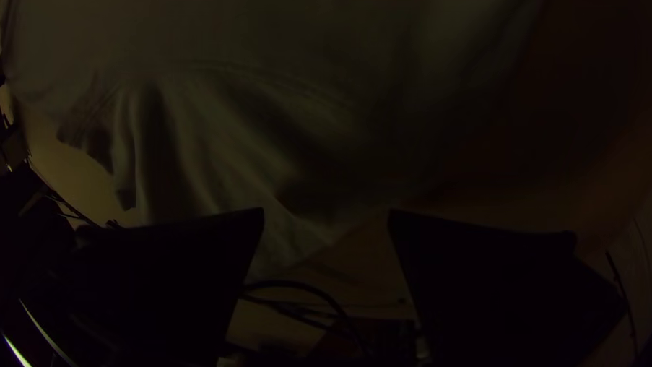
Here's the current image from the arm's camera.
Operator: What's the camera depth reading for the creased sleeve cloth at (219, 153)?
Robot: 4.5 in
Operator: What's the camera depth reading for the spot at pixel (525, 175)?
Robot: 3.9 in
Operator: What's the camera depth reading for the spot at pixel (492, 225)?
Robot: 4.9 in
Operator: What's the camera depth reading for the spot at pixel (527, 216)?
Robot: 4.6 in
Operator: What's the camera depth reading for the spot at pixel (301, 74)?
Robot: 3.3 in
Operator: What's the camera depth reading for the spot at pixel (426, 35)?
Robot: 2.6 in
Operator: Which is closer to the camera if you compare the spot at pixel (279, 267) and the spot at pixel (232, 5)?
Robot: the spot at pixel (232, 5)
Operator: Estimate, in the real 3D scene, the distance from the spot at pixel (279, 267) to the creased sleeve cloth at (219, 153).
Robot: 3.7 in
